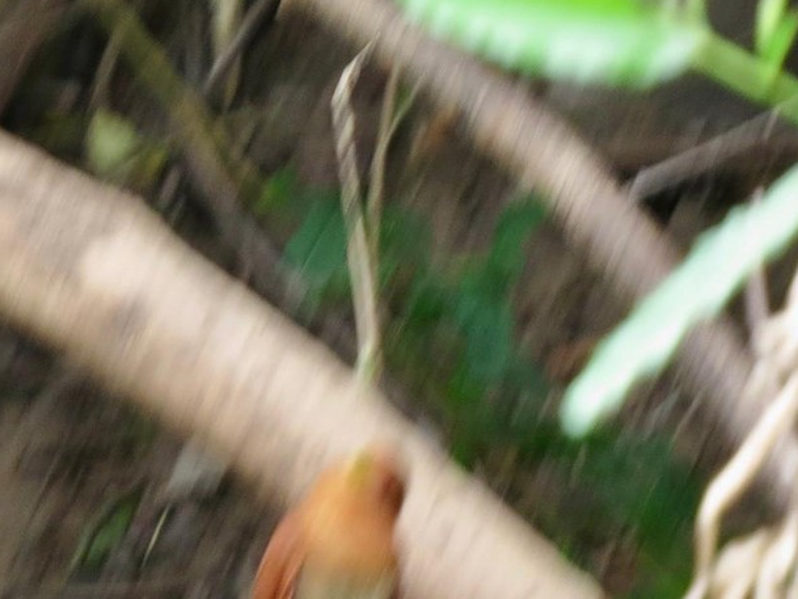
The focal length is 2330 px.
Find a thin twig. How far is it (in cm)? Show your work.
Pixel: (358, 230)
Endpoints: (349, 62), (371, 383)
Apparent size = √((371 − 349)² + (383 − 62)²) = 322 px
Real size ≈ 14.2 cm
Distance from the camera = focal length × real size / apparent size = 2330 × 14.2 / 322 = 102.8 cm
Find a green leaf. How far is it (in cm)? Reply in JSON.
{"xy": [545, 17], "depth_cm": 80.1}
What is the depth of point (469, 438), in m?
1.314
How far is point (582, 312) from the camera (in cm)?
145.3
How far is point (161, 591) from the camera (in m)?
1.422
